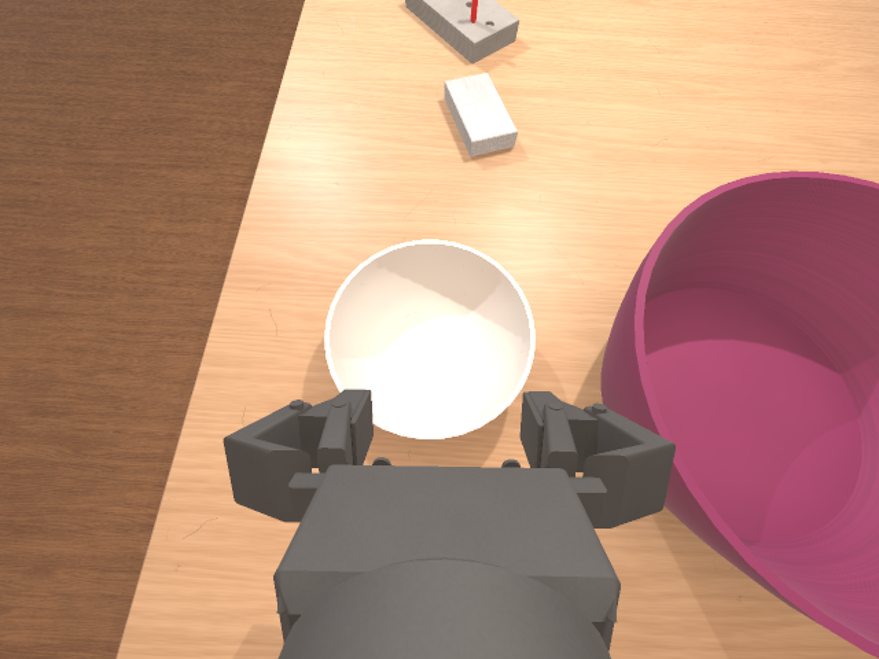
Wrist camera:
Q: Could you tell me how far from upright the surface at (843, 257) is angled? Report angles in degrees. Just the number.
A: 16
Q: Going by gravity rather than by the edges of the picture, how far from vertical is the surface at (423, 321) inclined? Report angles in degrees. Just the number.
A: 90
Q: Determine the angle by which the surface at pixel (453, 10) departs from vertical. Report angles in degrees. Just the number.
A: 90
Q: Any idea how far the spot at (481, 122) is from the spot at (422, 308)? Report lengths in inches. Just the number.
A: 7.0
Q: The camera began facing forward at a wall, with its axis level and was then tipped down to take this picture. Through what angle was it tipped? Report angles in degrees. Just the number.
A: 70
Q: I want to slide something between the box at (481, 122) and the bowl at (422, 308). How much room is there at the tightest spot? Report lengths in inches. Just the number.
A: 4.6
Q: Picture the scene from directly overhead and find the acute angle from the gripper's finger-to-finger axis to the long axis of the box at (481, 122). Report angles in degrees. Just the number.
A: 72
